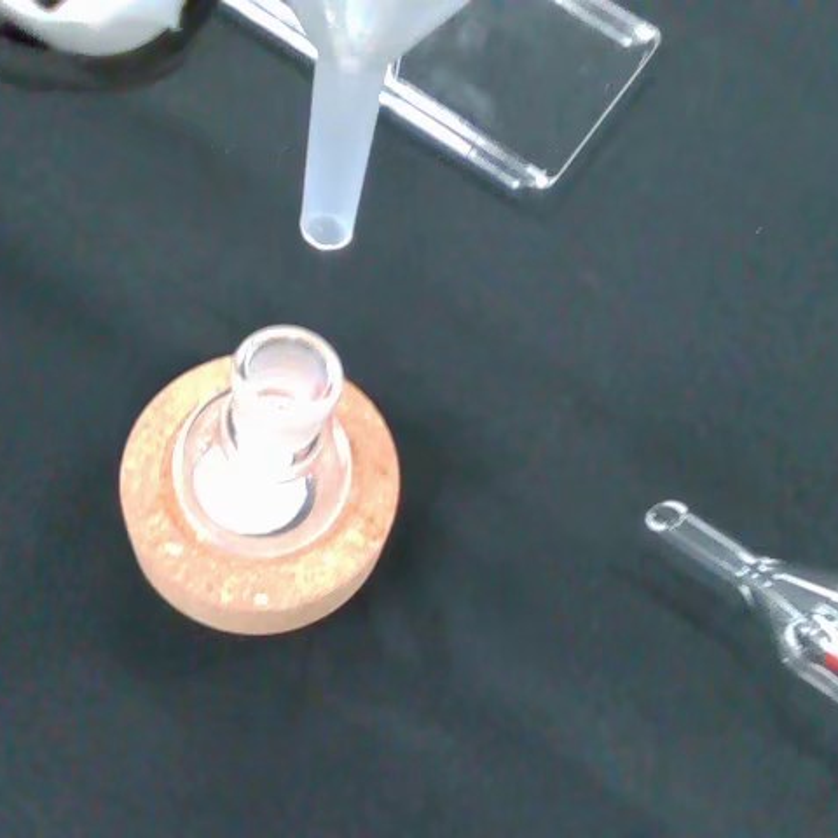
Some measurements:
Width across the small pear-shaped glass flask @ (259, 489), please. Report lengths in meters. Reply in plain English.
Something like 0.080 m.
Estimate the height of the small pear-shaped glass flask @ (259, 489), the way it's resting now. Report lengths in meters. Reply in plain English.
It's 0.093 m tall.
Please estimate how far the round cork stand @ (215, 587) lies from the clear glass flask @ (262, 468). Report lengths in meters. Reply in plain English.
approx 0.035 m
